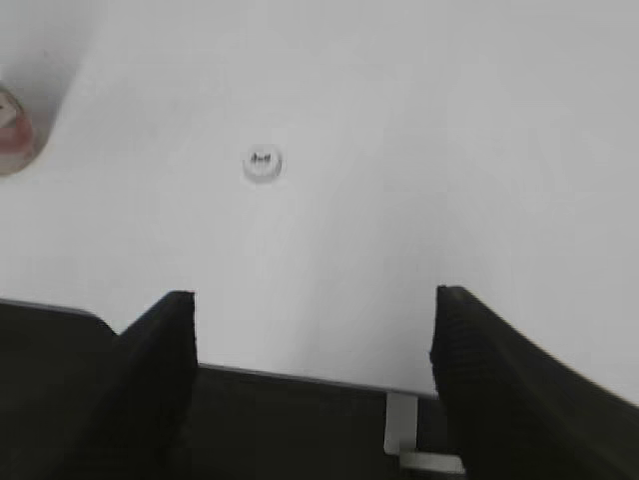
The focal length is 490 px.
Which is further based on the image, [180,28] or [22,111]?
[180,28]

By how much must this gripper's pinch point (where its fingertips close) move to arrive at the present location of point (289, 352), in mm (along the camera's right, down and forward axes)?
(-20, 60, 201)

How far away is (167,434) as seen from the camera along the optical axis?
0.329 ft

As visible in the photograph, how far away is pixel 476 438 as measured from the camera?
96mm

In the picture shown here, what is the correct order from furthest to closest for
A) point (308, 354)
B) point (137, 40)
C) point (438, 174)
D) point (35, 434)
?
1. point (137, 40)
2. point (438, 174)
3. point (308, 354)
4. point (35, 434)

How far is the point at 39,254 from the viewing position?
1.150 ft

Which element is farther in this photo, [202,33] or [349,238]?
[202,33]

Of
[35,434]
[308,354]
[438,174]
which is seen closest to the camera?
[35,434]

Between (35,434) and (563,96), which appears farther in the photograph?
(563,96)

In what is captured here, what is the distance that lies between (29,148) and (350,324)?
0.269 meters

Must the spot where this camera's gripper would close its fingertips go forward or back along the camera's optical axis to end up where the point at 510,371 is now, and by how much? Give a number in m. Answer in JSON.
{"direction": "back", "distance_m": 0.039}

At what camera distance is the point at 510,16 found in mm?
446

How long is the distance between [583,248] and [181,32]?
0.372m

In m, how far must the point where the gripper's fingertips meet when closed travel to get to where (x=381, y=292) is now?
0.224

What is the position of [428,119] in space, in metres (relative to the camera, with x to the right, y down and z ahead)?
(0.087, -0.083, 0.400)

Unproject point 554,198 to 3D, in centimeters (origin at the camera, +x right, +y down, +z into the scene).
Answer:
(17.5, -1.7, 37.0)

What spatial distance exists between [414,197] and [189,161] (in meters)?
0.177

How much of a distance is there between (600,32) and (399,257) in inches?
11.27

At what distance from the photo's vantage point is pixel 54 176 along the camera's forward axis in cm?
37.7

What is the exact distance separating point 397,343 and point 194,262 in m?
0.152

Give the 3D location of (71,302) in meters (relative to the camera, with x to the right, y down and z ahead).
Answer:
(-0.170, 0.055, 0.336)

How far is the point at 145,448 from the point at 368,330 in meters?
0.250

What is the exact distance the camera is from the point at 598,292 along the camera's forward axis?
1.114 ft

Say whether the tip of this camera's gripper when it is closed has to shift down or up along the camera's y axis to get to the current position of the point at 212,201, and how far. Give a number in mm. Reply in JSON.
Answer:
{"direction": "up", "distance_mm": 41}

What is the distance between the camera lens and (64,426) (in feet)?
0.220

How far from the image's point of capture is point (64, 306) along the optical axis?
1.099ft

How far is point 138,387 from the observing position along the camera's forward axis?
0.085 m
